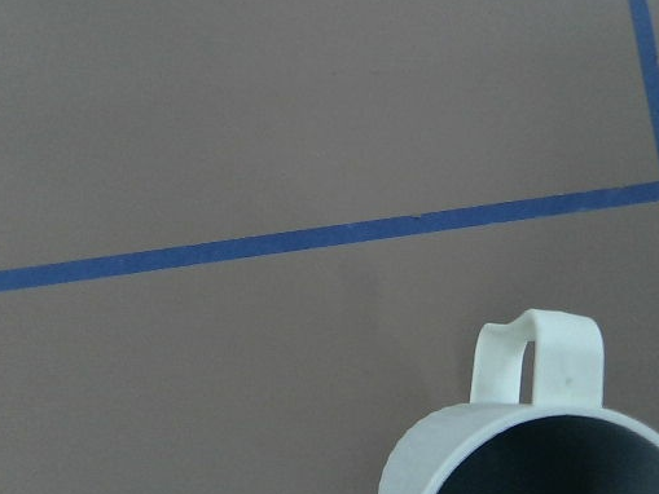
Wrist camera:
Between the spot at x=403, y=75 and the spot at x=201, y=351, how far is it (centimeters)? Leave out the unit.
16.9
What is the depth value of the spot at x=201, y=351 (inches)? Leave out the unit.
11.5
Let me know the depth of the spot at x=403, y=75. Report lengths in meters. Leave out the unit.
0.303
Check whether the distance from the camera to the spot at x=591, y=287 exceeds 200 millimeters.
Yes
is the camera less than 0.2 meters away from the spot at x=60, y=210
No
